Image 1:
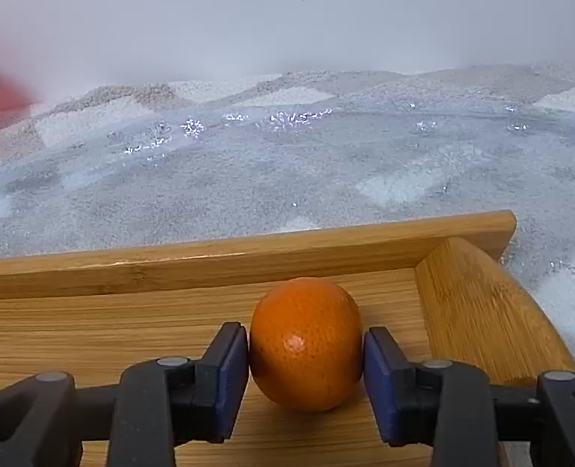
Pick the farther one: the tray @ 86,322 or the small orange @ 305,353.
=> The more distant is the tray.
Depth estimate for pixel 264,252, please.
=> 22.2 cm from the camera.
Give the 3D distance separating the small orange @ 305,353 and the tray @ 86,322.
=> That's roughly 12.2 cm.
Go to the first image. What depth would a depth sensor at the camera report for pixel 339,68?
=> I'd say 51.4 cm.
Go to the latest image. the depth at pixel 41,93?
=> It's about 54.6 cm away.
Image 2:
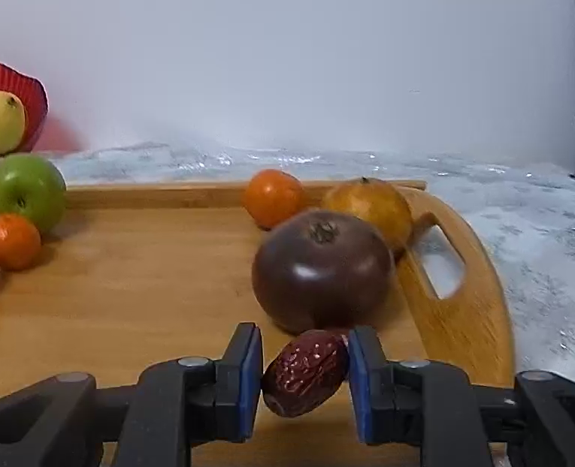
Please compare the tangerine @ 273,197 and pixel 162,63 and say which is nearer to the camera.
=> Going with the tangerine @ 273,197.
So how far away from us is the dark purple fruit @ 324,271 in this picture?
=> The camera is 23.6 cm from the dark purple fruit @ 324,271.
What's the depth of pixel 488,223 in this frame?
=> 39.7 cm, roughly.
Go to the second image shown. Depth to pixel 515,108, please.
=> 69.9 cm from the camera.
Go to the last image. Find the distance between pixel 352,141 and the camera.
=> Looks like 72.7 cm.
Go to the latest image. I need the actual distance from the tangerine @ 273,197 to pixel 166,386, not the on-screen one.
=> approx 26.7 cm
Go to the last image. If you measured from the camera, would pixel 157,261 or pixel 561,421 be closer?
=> Pixel 561,421 is closer.
